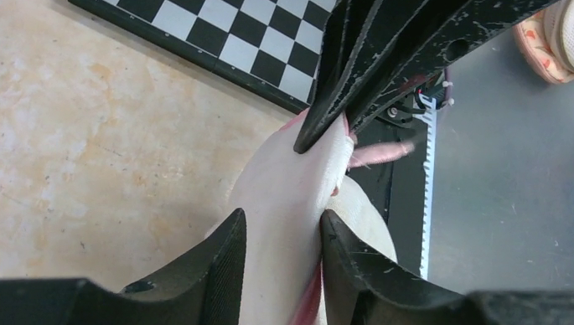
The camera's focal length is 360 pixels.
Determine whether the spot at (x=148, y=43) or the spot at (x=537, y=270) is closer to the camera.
the spot at (x=148, y=43)
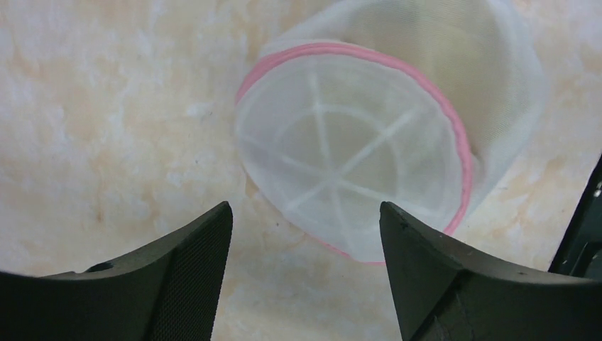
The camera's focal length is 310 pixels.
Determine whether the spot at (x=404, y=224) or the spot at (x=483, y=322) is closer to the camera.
the spot at (x=483, y=322)
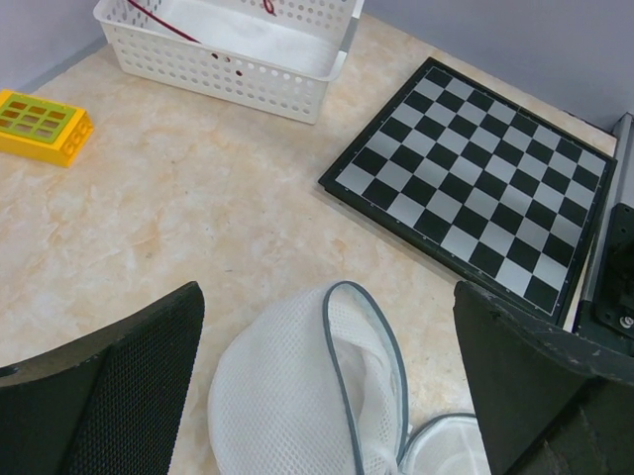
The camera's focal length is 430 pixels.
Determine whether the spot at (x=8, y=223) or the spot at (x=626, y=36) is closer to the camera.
the spot at (x=8, y=223)
